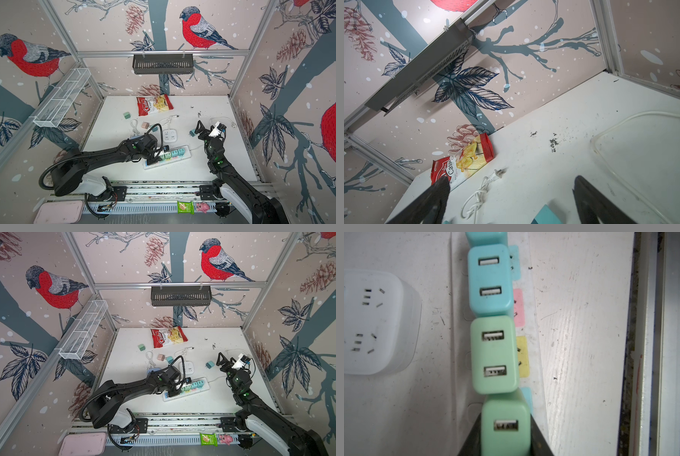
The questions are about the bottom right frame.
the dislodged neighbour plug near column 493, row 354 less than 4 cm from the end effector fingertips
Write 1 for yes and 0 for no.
0
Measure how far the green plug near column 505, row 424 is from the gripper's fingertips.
32 mm from the fingertips.
